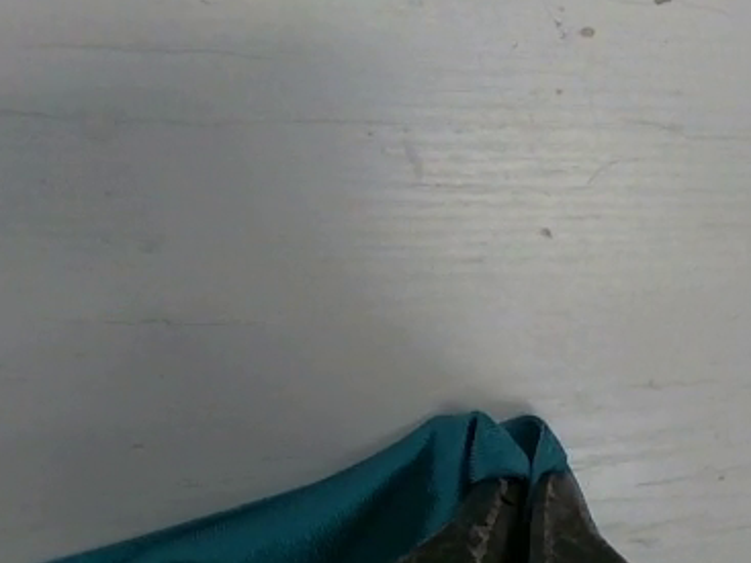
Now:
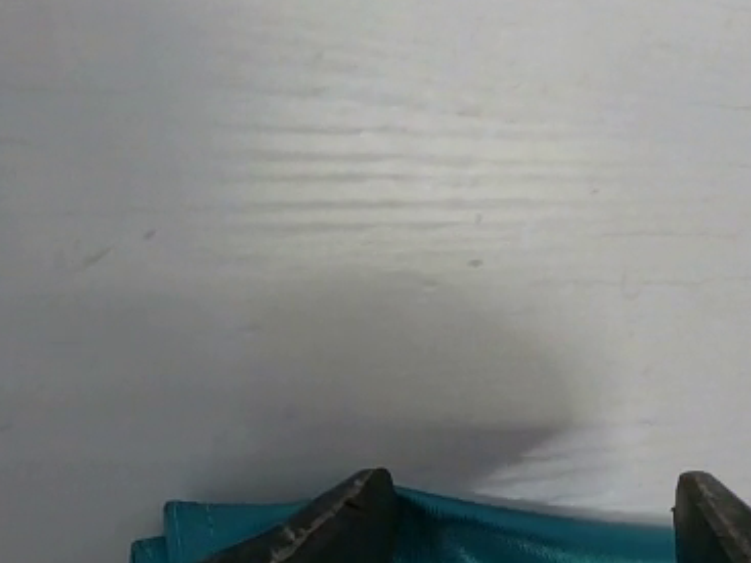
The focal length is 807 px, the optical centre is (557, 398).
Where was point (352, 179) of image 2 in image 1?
out of view
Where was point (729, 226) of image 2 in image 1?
[261, 42]
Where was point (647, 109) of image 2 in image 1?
out of view
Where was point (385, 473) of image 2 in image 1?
moved
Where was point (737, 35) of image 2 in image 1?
out of view
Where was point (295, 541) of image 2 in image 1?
on the gripper
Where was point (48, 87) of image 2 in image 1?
out of view
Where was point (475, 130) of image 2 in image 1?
out of view
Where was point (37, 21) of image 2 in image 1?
out of view
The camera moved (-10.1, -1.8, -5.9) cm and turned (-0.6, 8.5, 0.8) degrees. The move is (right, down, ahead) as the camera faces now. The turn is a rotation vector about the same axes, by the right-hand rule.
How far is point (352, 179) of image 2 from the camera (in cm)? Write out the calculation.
Same point in image 1: out of view, so can't triangulate
Estimated depth ≈ 13.7 cm
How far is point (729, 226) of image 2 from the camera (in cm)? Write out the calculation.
Same point in image 1: (261, 42)
Lens distortion: small
Corrected for the turn = (261, 42) rotated by (0.6, -8.5, -0.8) degrees = (109, 12)
Parallax in x = 109 − 729 = -620 px
Pixels from centre = 109 − 557 = -448 px
Depth = (focal length × move right − pixels from centre × move ahead) / parallax = (807 × (-10.1) − (-448) × (-5.9)) / (-620) = (-8150.7 − 2643.2) / (-620) = -10793.9 / (-620) = 17.4 cm
